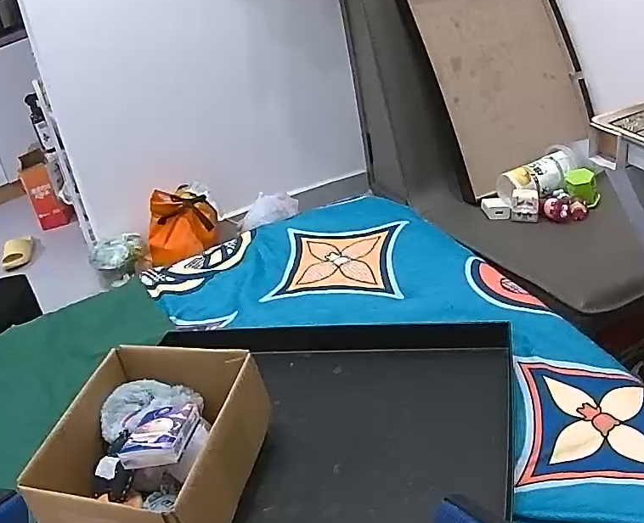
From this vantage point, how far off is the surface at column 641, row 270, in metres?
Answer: Depth: 0.812 metres.
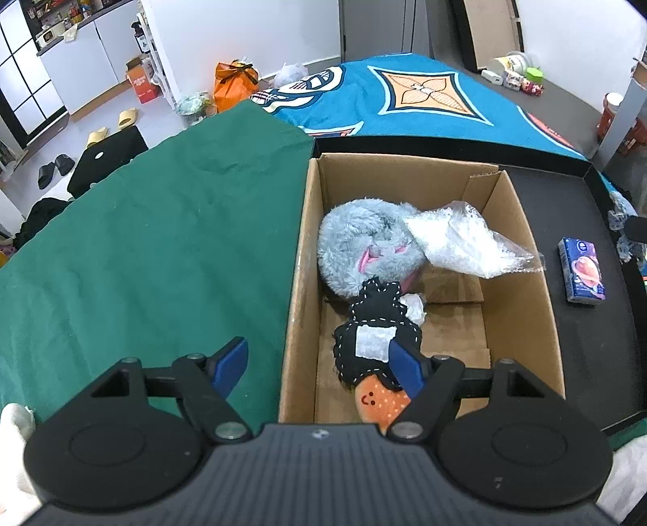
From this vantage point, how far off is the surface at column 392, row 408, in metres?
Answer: Depth: 0.174 metres.
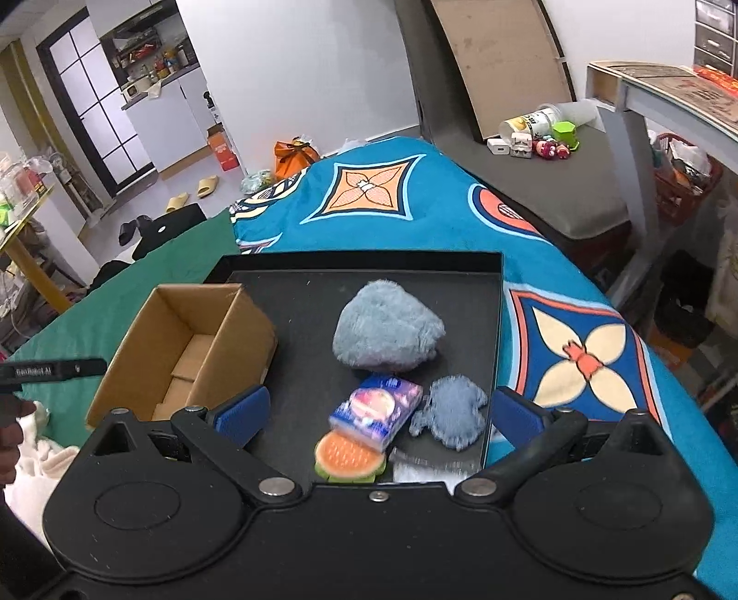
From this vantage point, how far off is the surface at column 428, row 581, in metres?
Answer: Depth: 0.036 metres.
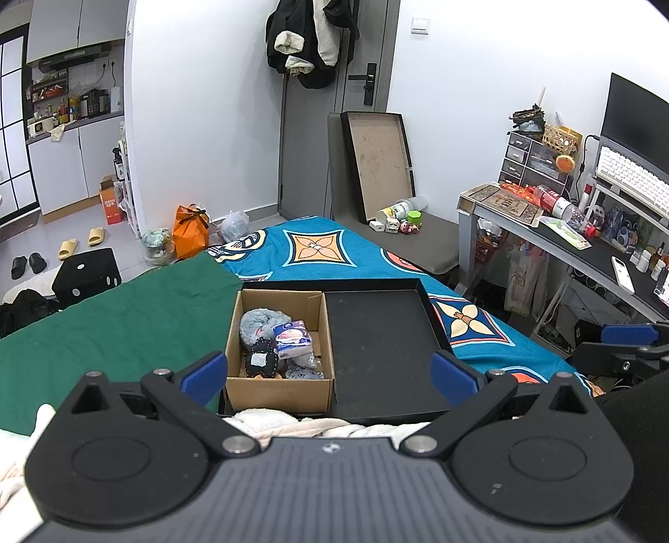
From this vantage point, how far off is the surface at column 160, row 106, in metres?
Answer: Depth: 1.235 metres.
